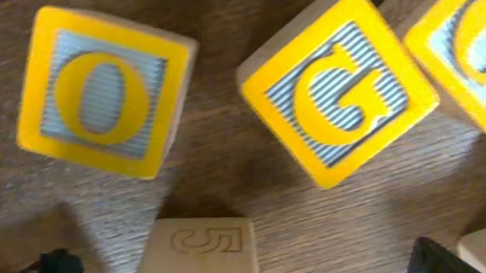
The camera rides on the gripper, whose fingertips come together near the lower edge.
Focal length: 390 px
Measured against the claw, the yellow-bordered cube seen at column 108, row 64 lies left.
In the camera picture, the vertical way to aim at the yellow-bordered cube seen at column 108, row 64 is up.
